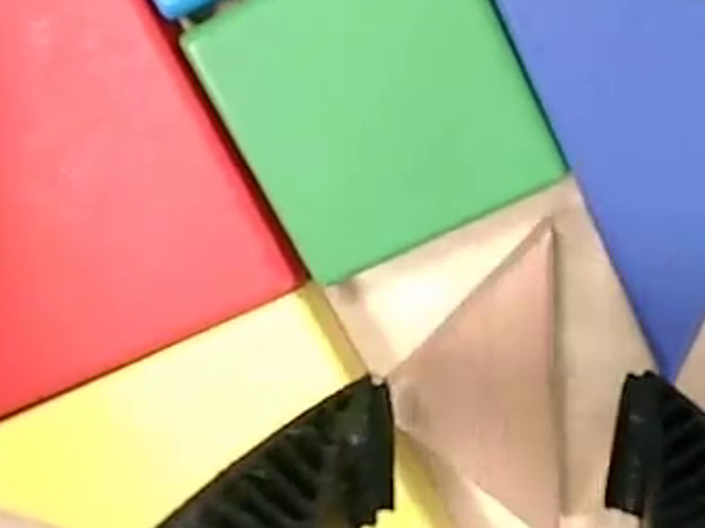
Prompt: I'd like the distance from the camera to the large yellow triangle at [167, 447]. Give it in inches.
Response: 5.5 in

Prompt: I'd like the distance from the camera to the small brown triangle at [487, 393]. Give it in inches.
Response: 5.0 in

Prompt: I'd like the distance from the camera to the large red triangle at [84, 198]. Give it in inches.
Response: 5.0 in

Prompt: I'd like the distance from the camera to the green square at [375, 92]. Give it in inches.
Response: 4.6 in

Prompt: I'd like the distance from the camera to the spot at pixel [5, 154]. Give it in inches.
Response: 5.0 in

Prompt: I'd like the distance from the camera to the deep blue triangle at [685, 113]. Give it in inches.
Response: 4.5 in

